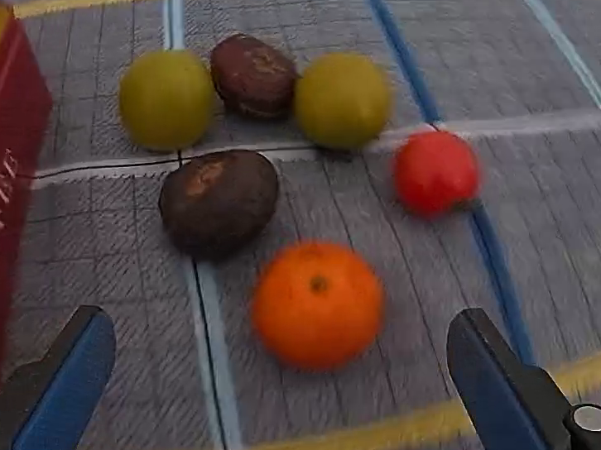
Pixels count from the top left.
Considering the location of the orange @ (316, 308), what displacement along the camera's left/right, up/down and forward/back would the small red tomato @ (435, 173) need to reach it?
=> 4.2 cm left, 3.7 cm down, 2.9 cm back
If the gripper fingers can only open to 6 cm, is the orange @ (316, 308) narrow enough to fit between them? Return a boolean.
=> true
